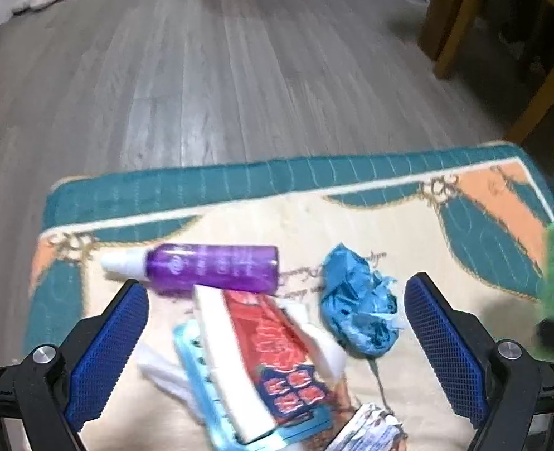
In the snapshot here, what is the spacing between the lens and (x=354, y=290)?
216 mm

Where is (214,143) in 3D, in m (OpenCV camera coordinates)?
(-0.118, -0.151, 0.621)

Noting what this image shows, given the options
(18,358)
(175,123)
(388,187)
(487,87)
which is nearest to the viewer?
(388,187)

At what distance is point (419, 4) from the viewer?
107.2 centimetres

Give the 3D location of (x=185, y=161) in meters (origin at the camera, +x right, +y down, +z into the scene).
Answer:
(-0.166, -0.113, 0.596)

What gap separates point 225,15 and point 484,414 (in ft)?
3.681

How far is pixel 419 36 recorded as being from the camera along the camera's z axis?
90.7 cm

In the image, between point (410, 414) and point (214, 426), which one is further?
point (410, 414)

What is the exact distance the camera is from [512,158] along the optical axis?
1.025 ft

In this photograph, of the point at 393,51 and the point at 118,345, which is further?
the point at 393,51

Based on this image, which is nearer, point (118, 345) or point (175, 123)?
point (118, 345)

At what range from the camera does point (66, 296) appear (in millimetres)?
221

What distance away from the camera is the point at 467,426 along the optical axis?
7.34 inches

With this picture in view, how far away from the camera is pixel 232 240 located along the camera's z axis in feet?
0.844

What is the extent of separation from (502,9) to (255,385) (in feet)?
5.124

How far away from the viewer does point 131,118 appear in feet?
2.140

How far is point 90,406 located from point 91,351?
15 mm

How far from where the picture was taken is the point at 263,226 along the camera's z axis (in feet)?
0.866

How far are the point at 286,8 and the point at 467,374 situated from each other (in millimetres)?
1153

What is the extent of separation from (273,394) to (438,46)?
95.6cm

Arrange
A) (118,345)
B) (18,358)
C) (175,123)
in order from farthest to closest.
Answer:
(175,123), (18,358), (118,345)

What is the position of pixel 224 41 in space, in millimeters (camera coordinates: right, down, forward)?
(-144, -493, 823)

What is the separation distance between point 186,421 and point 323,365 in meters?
0.095
